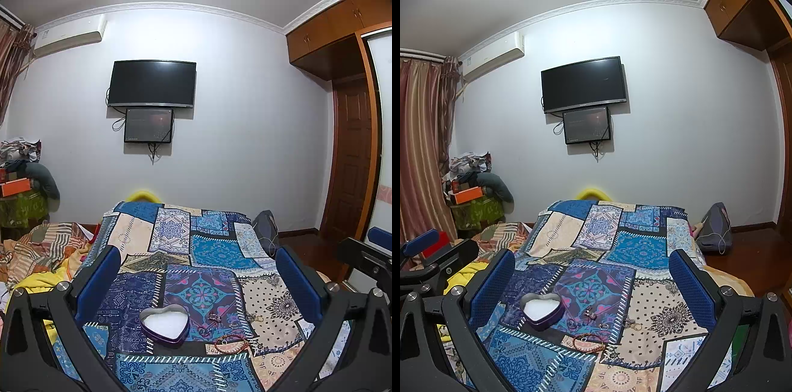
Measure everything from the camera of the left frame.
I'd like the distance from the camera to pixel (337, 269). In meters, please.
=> 1.34m.
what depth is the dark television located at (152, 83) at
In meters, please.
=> 1.32m.
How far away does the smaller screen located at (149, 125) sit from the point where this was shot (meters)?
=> 1.40m.
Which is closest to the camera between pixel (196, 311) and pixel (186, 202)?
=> Pixel (196, 311).
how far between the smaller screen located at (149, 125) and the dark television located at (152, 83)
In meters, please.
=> 0.38m.
